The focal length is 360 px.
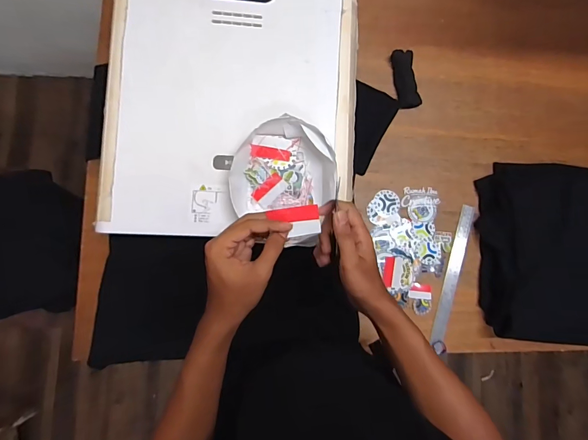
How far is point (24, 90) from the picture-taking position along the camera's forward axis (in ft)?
5.349

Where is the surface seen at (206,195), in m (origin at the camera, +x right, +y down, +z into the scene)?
(-0.138, -0.040, 0.597)

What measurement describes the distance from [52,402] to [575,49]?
2052mm

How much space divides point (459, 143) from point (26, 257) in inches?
47.03

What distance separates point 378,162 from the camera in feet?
2.555

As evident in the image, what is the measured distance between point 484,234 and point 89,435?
1593 mm

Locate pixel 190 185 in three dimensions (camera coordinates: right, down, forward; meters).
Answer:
(-0.163, -0.056, 0.598)

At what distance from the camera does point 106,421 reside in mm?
1463

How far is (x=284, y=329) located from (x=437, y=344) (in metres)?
0.368

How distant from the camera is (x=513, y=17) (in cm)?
81.7

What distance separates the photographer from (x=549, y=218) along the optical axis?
1260mm

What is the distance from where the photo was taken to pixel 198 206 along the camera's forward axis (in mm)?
595

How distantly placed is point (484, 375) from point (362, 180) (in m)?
1.264

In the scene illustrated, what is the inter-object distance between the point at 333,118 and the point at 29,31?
1.691 metres

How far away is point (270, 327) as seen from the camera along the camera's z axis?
572 mm

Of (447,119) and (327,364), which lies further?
(447,119)

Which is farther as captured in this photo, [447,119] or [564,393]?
[564,393]

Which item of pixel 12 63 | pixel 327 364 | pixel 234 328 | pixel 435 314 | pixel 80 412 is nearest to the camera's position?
pixel 234 328

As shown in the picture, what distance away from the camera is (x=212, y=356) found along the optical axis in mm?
406

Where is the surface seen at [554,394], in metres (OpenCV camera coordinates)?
(1.163, 0.782, 1.509)

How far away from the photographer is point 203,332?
410mm

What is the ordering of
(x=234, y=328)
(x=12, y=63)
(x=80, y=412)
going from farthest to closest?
(x=12, y=63) → (x=80, y=412) → (x=234, y=328)
